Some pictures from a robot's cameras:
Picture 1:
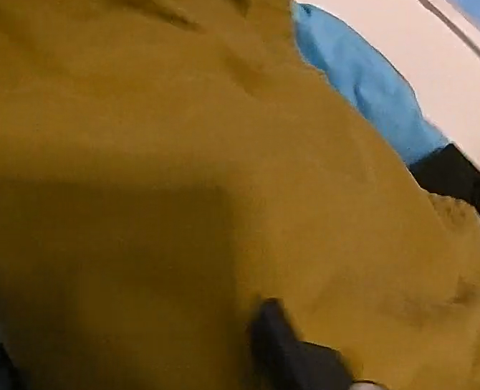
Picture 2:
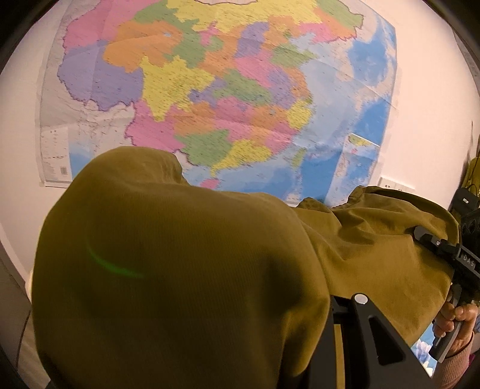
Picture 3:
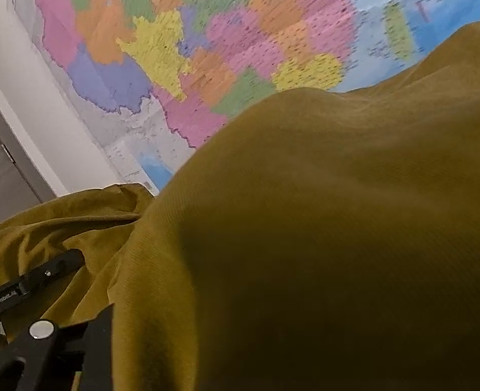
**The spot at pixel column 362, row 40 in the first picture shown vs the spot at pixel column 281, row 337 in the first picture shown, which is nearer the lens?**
the spot at pixel column 281, row 337 in the first picture shown

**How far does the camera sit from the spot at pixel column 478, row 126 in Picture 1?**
roughly 0.405 m

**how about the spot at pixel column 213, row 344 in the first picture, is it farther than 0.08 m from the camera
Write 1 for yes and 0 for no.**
1

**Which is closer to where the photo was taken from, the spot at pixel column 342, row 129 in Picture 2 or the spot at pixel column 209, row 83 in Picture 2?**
the spot at pixel column 209, row 83 in Picture 2

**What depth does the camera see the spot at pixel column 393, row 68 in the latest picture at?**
roughly 0.217 m

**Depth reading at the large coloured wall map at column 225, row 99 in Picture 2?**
roughly 0.288 m

